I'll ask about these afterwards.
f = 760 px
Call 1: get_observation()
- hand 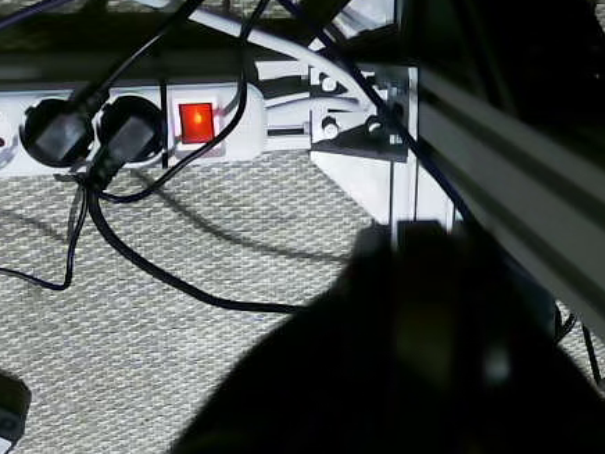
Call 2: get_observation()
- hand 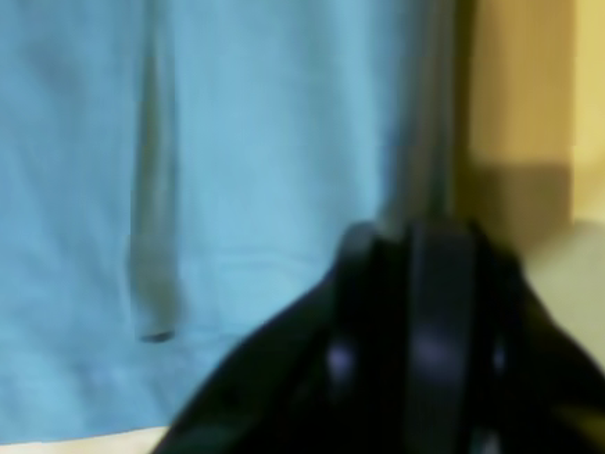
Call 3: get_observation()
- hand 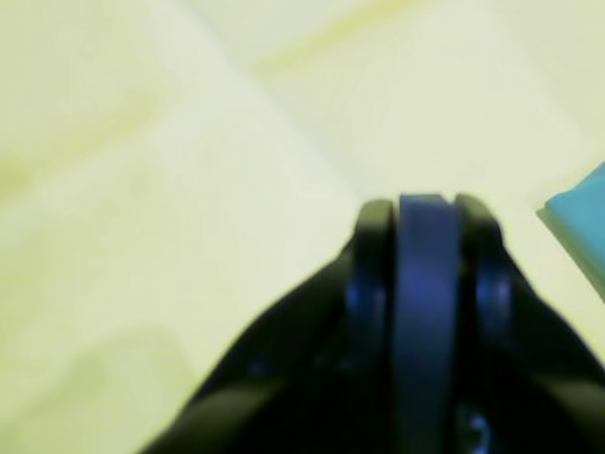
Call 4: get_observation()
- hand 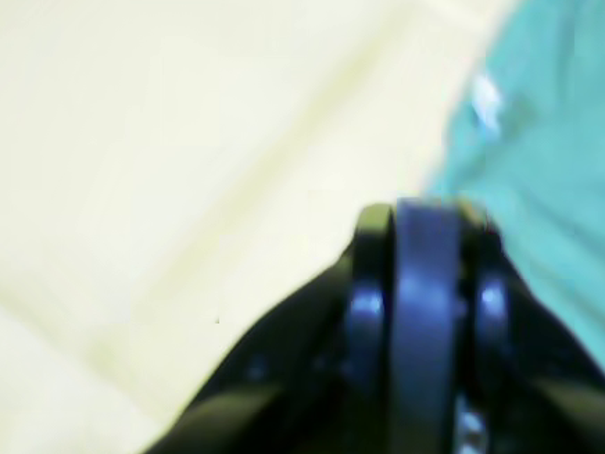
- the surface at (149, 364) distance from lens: 10.2 inches
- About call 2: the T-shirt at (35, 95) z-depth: 8.3 inches
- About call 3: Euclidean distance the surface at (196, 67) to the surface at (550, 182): 5.8 inches
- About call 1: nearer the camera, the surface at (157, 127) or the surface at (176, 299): the surface at (157, 127)
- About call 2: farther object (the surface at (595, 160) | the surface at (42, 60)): the surface at (42, 60)
